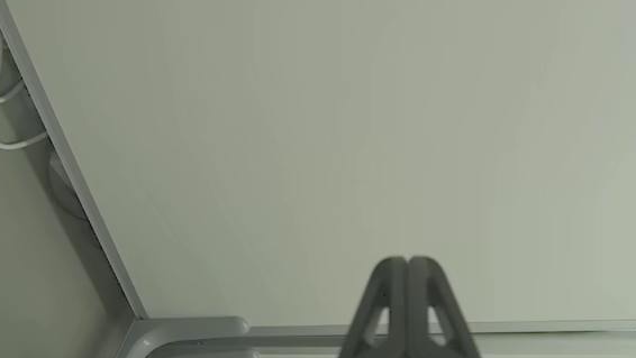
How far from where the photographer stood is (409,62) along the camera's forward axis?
65.7cm

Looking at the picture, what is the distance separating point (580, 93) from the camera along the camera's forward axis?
0.636 m

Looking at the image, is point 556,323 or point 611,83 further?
point 556,323

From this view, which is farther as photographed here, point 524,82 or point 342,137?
point 342,137

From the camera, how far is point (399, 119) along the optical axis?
69.5cm

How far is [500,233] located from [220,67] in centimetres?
43.1

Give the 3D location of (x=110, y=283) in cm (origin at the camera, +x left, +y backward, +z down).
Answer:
(34.5, -99.7, 17.9)

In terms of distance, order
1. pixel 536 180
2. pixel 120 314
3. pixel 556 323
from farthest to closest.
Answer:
1. pixel 120 314
2. pixel 556 323
3. pixel 536 180

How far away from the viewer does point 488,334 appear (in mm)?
852

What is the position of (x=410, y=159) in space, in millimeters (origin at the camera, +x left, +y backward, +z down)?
(-123, -722, -26)

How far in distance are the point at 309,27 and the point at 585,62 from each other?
0.323m

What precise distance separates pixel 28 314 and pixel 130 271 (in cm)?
14.9

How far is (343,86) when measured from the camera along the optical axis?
68.6 centimetres

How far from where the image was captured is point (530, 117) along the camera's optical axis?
66.3 centimetres

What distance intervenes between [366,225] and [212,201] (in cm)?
21.6

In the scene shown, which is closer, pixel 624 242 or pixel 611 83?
pixel 611 83

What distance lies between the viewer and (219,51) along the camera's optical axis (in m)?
0.689

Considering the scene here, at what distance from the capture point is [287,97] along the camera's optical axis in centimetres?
70.5

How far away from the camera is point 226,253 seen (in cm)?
85.6

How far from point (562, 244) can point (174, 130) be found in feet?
1.814

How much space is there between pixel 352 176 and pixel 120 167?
31.1 centimetres

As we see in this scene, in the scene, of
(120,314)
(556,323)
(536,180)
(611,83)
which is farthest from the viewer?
(120,314)

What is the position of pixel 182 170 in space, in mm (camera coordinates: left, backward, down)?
(175, -786, -11)
